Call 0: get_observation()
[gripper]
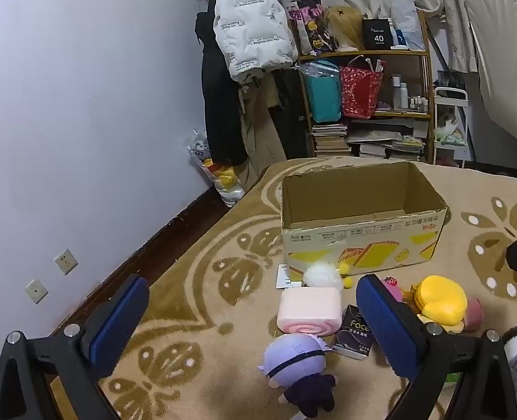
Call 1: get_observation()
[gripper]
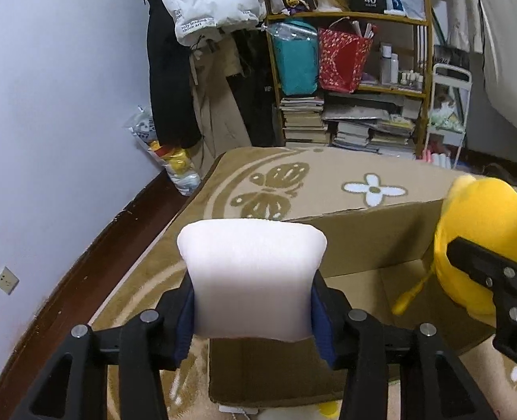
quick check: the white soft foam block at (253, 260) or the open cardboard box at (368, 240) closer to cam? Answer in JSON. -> {"value": "white soft foam block"}
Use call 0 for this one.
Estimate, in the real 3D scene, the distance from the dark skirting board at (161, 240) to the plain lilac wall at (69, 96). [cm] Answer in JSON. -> {"value_cm": 85.8}
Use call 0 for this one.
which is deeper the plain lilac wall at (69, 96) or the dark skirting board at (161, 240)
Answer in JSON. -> {"value": "dark skirting board"}
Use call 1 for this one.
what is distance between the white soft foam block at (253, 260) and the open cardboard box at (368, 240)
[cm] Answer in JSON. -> {"value_cm": 17.3}
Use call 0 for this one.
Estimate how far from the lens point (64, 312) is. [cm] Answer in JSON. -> {"value_cm": 77.5}
